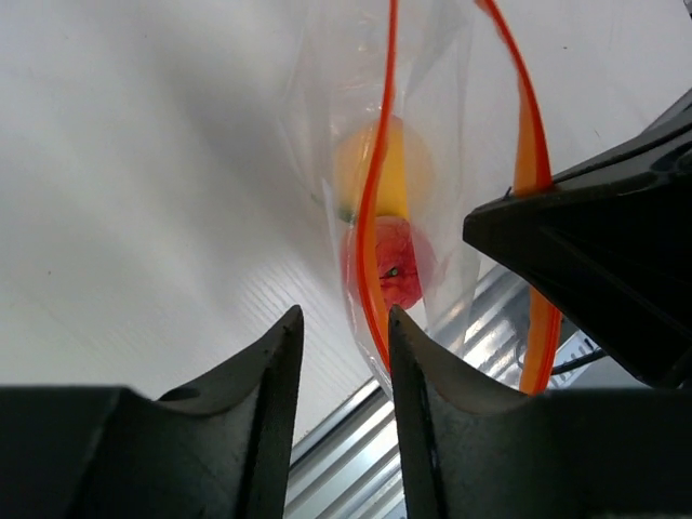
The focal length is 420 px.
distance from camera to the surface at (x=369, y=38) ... 34.0 cm
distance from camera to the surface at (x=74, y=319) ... 30.8 cm
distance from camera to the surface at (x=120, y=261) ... 31.2 cm
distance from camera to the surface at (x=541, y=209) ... 12.5 cm
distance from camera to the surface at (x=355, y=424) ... 37.5 cm
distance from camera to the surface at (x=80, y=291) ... 30.7 cm
